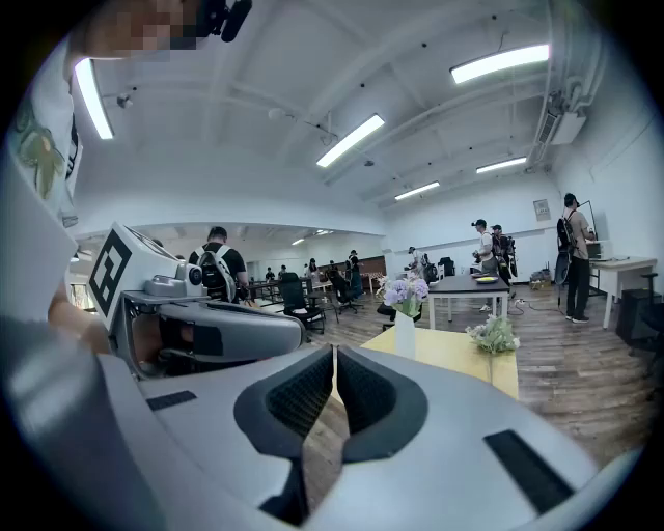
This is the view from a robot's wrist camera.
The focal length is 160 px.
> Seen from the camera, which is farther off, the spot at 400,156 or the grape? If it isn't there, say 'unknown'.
unknown
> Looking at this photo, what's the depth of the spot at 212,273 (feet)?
3.9 feet
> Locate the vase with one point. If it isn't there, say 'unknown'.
405,334
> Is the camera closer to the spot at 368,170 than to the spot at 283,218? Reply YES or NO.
NO
